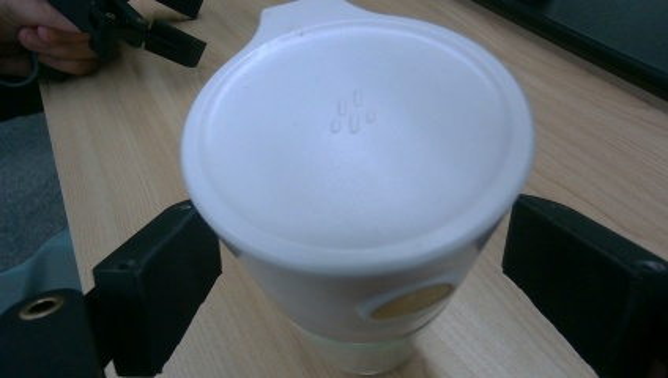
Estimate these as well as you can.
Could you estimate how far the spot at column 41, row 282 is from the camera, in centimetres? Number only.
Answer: 25.0
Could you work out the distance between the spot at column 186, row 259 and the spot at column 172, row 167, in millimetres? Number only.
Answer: 177
